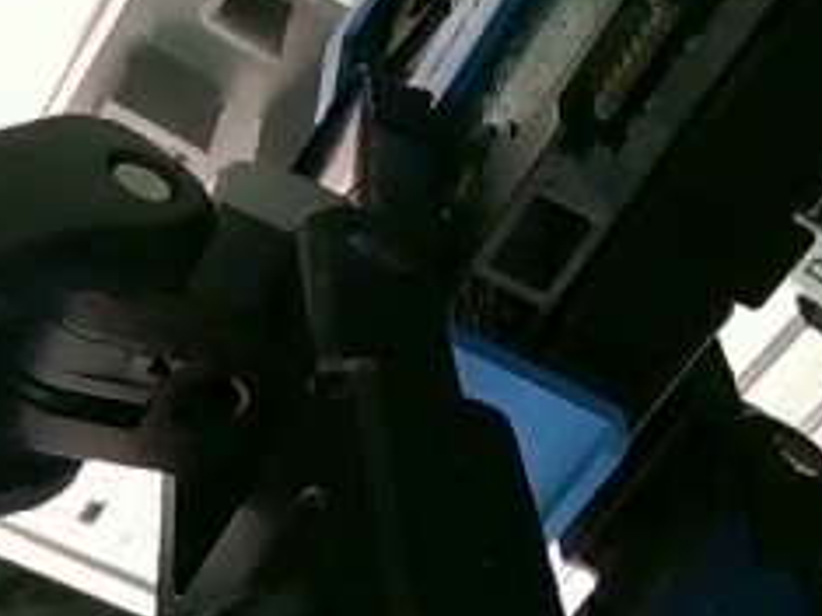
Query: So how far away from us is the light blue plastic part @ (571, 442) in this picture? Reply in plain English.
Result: Roughly 12.4 cm.
